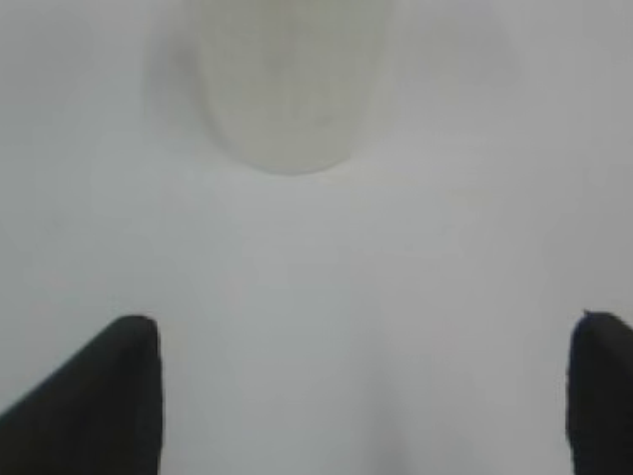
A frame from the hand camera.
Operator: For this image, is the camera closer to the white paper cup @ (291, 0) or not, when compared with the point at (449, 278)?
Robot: yes
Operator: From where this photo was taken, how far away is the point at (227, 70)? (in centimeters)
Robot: 23.8
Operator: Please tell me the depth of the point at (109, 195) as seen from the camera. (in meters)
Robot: 0.263
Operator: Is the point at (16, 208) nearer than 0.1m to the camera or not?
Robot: no
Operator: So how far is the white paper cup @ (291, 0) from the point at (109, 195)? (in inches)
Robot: 3.6
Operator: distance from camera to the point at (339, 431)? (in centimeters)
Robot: 21.3
